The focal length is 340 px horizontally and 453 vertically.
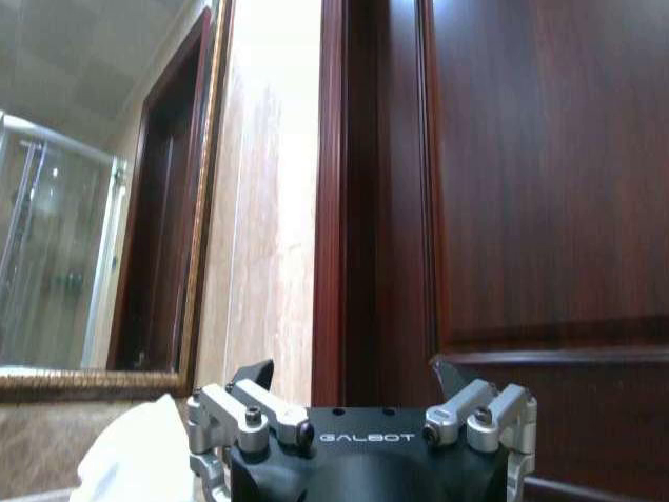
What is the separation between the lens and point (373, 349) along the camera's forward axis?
0.699 meters

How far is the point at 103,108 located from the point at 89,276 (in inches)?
32.89

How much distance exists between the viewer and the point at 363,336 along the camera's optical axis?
68.7 cm

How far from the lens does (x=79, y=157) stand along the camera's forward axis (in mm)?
2093

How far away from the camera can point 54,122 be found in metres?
2.268

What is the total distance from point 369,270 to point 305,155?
0.902ft

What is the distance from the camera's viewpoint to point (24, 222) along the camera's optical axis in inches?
75.85

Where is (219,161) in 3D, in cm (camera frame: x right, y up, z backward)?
(-33.7, 19.7, -101.4)

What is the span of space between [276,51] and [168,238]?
39.11 inches

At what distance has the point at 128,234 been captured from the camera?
1744 mm

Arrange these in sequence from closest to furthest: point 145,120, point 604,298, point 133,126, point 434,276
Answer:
point 604,298
point 434,276
point 145,120
point 133,126

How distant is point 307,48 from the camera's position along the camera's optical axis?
0.900 metres

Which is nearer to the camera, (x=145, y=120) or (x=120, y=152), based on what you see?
(x=145, y=120)

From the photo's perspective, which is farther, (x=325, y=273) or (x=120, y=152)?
(x=120, y=152)

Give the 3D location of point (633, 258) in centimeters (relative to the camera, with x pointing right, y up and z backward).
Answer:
(38.3, -0.7, -43.5)

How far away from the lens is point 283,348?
2.520 feet

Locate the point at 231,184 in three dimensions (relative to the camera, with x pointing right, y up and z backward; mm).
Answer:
(-316, 152, -1059)

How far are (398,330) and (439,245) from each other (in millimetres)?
148

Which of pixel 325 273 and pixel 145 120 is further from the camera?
pixel 145 120

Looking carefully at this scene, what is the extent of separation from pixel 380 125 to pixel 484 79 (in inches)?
9.49

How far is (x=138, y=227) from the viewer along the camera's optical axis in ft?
5.785

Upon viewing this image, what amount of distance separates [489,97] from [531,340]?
0.329 m

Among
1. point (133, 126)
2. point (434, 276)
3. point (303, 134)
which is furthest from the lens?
point (133, 126)
